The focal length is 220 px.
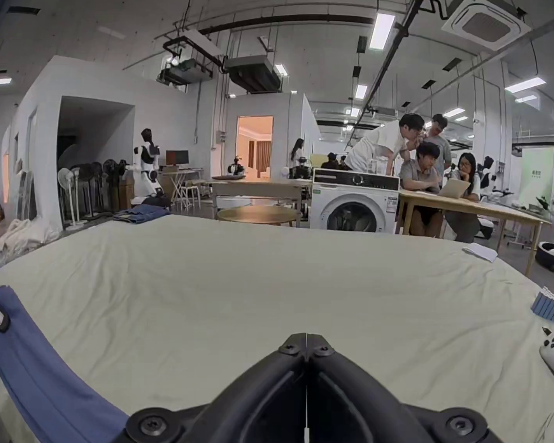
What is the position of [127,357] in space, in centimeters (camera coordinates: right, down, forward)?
(-24.1, 19.9, 25.0)

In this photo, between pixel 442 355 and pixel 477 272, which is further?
pixel 477 272

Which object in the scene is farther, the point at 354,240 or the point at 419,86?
the point at 419,86

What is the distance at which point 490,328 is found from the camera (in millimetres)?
267

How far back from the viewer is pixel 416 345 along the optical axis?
0.911ft

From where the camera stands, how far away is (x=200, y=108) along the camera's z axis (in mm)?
5696

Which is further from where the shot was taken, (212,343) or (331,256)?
(331,256)

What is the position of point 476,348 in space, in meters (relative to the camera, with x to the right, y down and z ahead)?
(0.344, 0.220, 0.232)

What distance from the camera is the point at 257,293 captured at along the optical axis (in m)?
0.455

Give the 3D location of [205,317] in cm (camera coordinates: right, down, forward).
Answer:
(-13.3, 17.1, 36.6)

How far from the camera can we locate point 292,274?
547 mm

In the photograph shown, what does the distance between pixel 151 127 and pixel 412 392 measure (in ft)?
19.612

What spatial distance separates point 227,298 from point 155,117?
5.796 meters

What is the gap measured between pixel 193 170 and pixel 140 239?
4.883 meters

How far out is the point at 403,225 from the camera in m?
1.403

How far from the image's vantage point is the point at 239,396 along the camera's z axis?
6.3cm

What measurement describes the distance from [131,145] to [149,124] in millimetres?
716

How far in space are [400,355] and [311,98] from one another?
9061 millimetres

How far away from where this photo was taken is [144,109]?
4246 millimetres

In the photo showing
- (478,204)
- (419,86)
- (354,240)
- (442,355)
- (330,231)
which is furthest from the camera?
(419,86)

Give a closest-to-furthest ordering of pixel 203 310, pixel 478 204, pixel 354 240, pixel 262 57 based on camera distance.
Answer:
pixel 203 310, pixel 354 240, pixel 478 204, pixel 262 57

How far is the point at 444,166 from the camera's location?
6.800ft

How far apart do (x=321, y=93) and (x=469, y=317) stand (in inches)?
353.71
